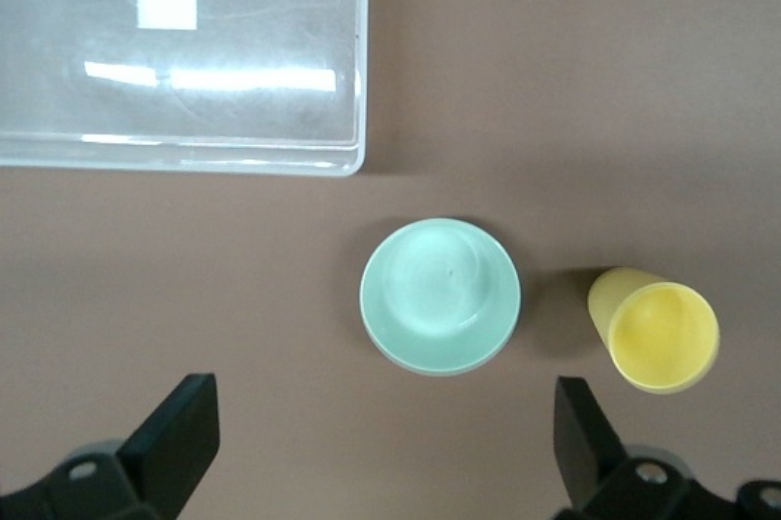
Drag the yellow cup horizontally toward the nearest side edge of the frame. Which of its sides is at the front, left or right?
right
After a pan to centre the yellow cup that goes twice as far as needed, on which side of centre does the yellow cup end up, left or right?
left
